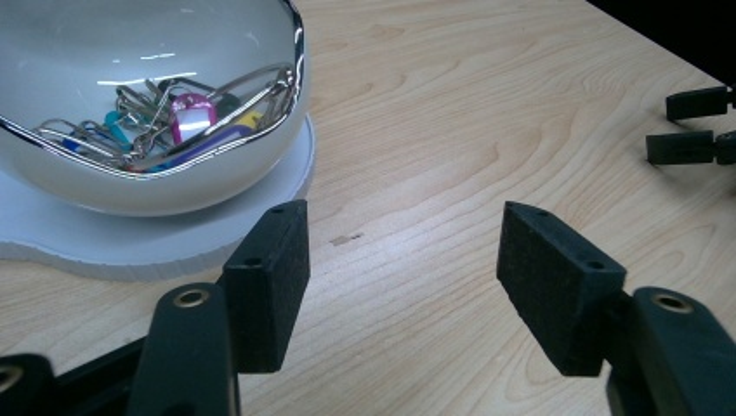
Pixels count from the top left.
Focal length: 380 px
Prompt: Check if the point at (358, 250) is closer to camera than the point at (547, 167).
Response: Yep.

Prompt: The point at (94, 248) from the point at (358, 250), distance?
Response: 4.9 inches.

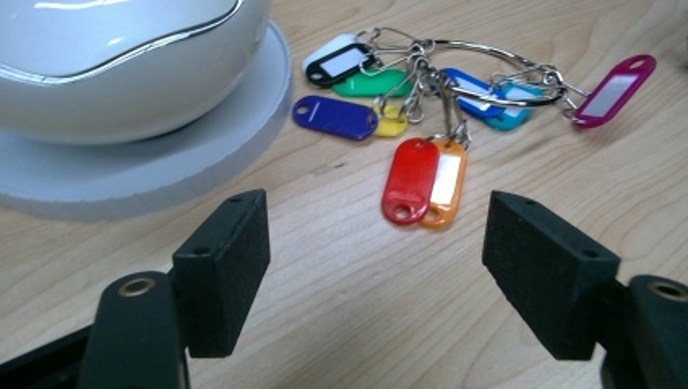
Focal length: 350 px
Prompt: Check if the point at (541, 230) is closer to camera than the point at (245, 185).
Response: Yep.

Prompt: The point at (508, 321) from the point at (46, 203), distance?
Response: 7.6 inches.

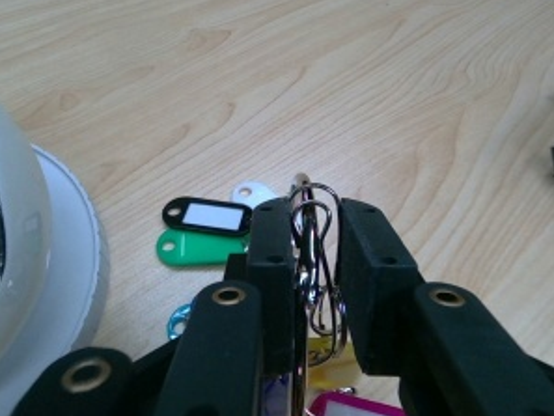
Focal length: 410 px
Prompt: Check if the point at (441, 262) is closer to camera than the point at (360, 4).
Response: Yep.

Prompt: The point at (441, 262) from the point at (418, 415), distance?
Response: 6.1 inches.

